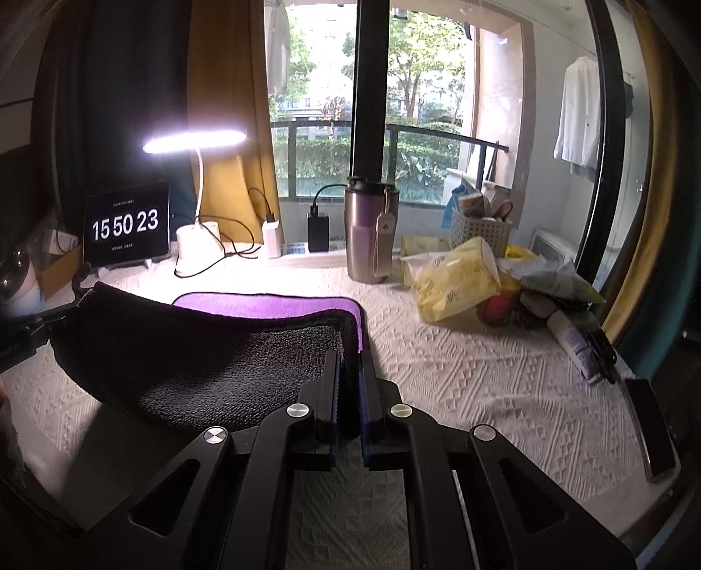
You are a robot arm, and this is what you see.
Please compute the straight-line distance between the point at (334, 306) and the steel tumbler at (370, 233).
1: 1.1 inches 2: 2.9 inches 3: 4.8 inches 4: 1.8 inches
3
depth of the towel at (263, 303)
1: 8.0 inches 2: 15.1 inches
2
Who's farther from the camera here, the steel tumbler at (370, 233) or the point at (454, 332)?
1: the steel tumbler at (370, 233) 2: the point at (454, 332)
1
Does the gap between the lens and the point at (531, 442) exceed 4 inches?
1: No 2: Yes
2
So how far away from us is the tube at (574, 347) in this picture?
1: 22.0 inches 2: 47.3 inches 3: 10.2 inches 4: 4.8 inches
3
